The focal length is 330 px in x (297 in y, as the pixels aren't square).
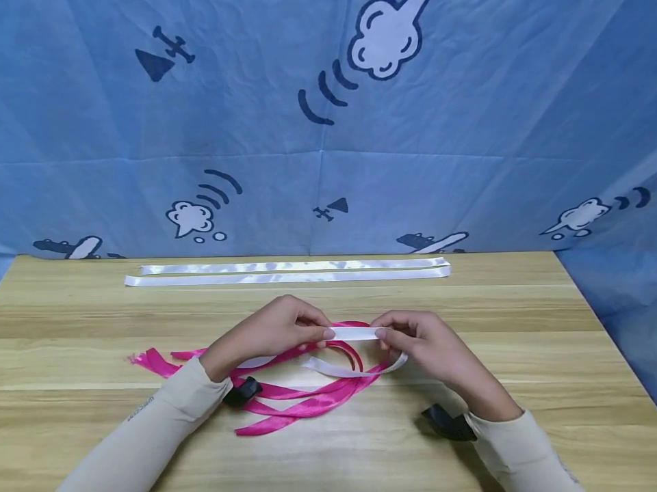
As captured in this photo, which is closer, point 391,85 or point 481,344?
point 391,85

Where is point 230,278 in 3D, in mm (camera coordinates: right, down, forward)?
(-170, 64, 552)

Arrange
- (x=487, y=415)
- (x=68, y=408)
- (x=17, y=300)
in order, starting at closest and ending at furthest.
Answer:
1. (x=487, y=415)
2. (x=68, y=408)
3. (x=17, y=300)

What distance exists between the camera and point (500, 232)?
0.611 m

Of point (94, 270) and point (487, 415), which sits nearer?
point (487, 415)

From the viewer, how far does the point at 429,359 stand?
1.231ft

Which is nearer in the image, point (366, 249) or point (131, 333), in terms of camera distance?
point (131, 333)

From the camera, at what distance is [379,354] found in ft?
1.680

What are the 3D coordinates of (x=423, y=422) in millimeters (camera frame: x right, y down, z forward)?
(123, 258, 451)

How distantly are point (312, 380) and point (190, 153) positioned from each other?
0.387m

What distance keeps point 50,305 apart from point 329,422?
0.489 metres

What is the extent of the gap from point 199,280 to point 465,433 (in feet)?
1.425

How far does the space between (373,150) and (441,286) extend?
0.973 feet

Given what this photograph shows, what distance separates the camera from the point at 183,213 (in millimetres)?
490

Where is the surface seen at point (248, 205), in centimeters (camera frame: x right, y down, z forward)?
(-12.4, -6.9, 49.3)

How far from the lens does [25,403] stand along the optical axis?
0.398m

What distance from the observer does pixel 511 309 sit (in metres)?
0.581

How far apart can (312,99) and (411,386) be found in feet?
1.440

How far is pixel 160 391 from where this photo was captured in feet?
1.086

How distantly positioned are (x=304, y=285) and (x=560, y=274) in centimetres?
45.8

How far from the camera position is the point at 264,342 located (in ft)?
1.188

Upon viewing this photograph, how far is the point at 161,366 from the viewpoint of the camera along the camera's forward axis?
450 mm

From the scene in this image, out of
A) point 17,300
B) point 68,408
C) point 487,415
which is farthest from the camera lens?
point 17,300
